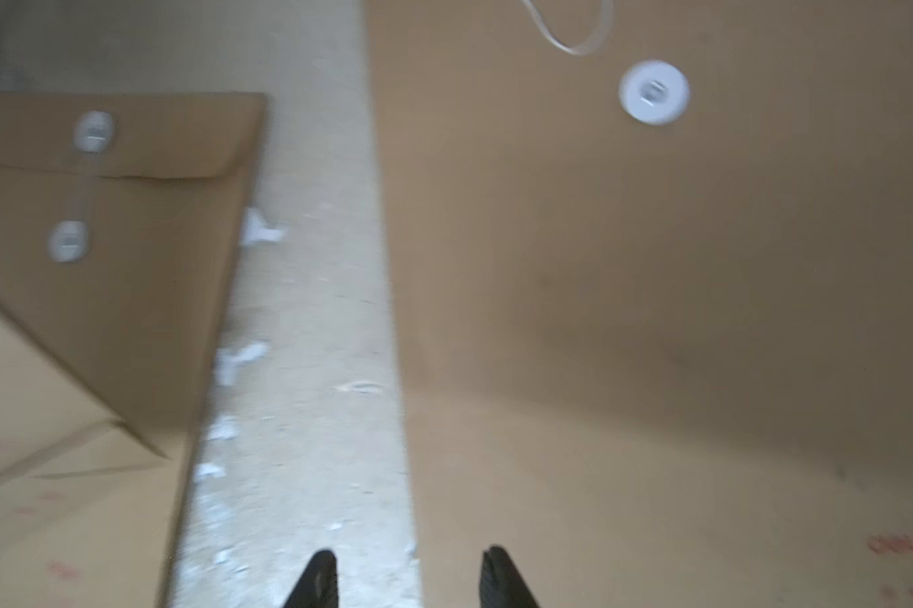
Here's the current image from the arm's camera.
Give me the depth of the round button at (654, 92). about 18.5 centimeters
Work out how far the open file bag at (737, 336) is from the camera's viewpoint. about 16.7 centimeters
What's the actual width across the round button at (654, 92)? about 2.7 centimeters
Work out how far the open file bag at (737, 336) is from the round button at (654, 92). about 9.7 centimeters
